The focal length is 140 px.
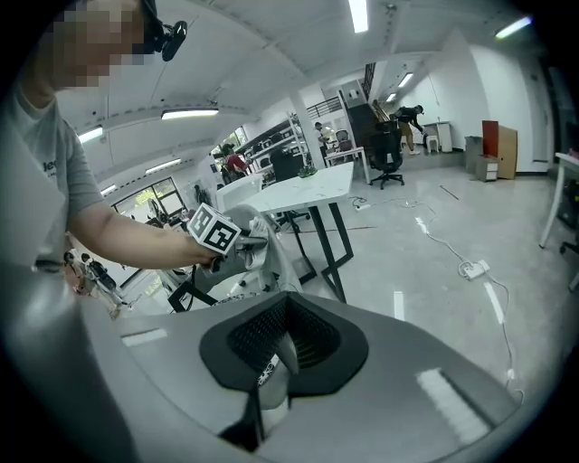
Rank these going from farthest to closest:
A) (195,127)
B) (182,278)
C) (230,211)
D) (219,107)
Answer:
(195,127), (219,107), (182,278), (230,211)

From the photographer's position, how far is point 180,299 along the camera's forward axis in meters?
0.427

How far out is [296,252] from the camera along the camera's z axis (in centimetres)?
147.9

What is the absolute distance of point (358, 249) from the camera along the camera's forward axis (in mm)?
1177

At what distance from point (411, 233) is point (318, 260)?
92.6 cm

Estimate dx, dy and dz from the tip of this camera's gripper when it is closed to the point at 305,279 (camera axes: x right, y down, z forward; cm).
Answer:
(13.3, 39.0, 96.3)

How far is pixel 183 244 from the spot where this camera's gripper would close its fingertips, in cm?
26.0

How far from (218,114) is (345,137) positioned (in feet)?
9.976

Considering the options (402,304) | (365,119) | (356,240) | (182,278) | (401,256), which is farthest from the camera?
(365,119)

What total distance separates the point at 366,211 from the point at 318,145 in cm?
235.0

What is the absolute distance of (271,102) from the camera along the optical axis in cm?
291.9

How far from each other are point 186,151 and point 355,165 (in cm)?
572.1

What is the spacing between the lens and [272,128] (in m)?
2.852

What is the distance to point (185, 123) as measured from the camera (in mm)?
2378

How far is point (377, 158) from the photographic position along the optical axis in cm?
193.9

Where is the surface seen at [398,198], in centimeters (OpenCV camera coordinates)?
(155.6, -39.0, 164.3)

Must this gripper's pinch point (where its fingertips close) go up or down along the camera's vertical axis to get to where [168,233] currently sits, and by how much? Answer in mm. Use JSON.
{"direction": "up", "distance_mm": 35}

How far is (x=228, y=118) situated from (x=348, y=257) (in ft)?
15.130

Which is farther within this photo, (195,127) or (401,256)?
(195,127)

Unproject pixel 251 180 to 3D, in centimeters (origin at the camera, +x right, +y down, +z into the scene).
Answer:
(-26.7, -32.0, 92.0)

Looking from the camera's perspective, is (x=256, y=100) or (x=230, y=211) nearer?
(x=230, y=211)

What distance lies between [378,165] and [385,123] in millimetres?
696

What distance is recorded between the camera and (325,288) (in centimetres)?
95.4

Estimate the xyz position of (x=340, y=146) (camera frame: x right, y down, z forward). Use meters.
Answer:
(1.070, -1.665, 2.563)

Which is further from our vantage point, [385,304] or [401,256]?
[401,256]

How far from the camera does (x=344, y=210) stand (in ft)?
6.376

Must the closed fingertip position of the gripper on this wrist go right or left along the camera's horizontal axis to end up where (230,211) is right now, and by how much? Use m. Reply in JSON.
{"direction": "left", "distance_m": 0.226}
